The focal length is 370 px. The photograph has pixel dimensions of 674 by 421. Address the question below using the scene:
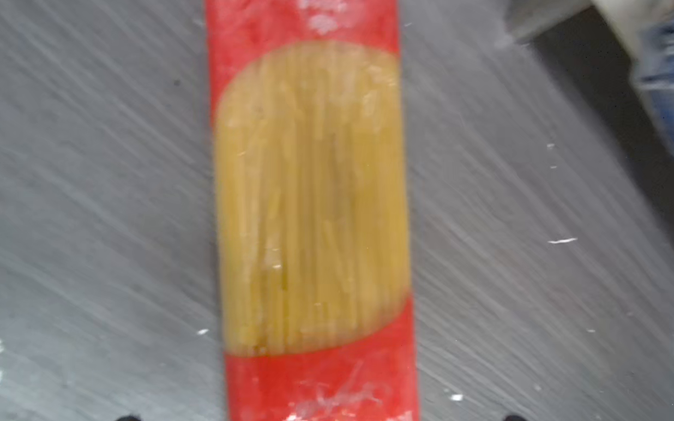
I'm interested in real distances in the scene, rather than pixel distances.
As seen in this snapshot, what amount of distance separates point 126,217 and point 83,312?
0.119 ft

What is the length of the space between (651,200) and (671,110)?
6.28 inches

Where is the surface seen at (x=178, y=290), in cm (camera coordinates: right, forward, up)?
(-6.4, 14.2, -3.0)

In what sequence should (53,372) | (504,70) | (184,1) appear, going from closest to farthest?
(53,372) → (184,1) → (504,70)

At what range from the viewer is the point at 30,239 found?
4.84 inches

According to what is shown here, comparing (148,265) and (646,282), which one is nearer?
(148,265)

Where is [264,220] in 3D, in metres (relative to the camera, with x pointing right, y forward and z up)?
(-0.026, 0.131, -0.004)

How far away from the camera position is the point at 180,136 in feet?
0.481

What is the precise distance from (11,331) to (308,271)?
0.106 metres

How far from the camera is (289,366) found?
0.430 ft

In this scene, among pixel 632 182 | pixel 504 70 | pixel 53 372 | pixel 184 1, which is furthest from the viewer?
pixel 632 182

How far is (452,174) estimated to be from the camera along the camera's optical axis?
0.206m

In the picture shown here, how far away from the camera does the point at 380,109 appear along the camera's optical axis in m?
0.156

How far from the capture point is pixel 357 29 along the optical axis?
15.2 cm

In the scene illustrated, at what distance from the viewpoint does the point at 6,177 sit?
12.1 cm

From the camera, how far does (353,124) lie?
149 mm

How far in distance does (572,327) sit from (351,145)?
0.196 meters

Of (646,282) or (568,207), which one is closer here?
(568,207)

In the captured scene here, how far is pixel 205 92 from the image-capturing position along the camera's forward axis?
0.152 meters

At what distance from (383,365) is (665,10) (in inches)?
6.64

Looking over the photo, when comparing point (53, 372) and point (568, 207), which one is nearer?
point (53, 372)

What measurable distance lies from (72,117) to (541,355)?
0.269m

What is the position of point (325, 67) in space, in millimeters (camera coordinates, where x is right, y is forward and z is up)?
(-5, 145, 51)
